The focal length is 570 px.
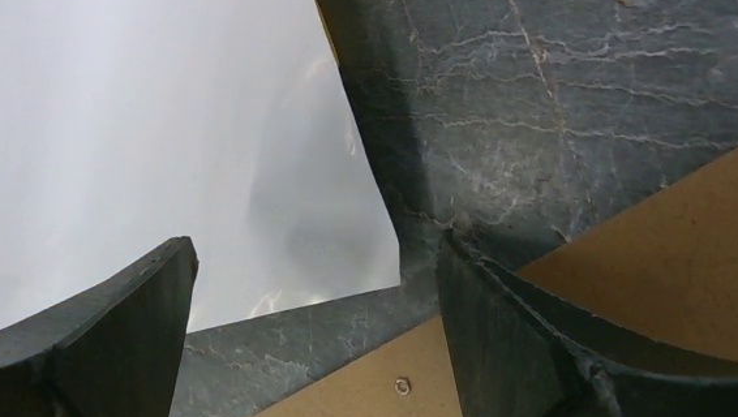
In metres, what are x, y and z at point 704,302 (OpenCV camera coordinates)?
(0.068, 0.019, 0.122)

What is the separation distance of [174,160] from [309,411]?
109 millimetres

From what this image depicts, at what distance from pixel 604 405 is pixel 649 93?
84 millimetres

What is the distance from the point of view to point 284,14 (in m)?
0.178

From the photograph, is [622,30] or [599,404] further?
[622,30]

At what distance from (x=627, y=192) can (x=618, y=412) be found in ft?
0.259

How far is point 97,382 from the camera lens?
81mm

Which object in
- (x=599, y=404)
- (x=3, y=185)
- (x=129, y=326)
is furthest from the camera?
(x=3, y=185)

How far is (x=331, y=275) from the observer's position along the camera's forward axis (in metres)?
0.180

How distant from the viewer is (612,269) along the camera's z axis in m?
0.130

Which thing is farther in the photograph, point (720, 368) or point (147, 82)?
point (147, 82)

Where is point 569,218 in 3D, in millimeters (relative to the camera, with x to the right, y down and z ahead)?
(47, 2, 138)

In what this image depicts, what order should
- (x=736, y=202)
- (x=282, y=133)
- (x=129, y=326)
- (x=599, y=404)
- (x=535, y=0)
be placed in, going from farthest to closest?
(x=282, y=133)
(x=535, y=0)
(x=736, y=202)
(x=129, y=326)
(x=599, y=404)

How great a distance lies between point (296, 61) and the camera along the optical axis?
178 millimetres

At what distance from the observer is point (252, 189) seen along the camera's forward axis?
0.196 metres

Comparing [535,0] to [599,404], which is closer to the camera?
[599,404]

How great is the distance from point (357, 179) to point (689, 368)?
113 mm

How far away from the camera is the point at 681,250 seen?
12.3 centimetres

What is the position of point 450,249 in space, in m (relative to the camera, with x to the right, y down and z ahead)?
(0.019, 0.010, 0.136)

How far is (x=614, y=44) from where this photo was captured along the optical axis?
0.128m

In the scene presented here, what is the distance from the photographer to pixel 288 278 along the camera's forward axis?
191mm

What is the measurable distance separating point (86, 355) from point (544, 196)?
4.18 inches

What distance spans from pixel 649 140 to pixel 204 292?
0.161 meters
